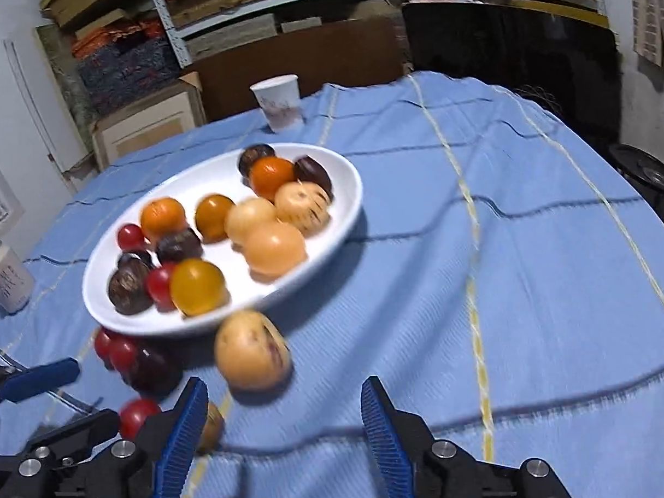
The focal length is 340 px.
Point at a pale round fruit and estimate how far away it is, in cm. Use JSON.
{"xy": [251, 358], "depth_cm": 16.3}
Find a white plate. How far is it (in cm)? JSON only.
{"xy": [339, 183], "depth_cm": 27.5}
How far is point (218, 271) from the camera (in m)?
0.218
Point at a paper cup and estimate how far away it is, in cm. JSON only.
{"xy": [278, 101], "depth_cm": 44.3}
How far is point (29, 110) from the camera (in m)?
1.030
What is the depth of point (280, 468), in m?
0.144
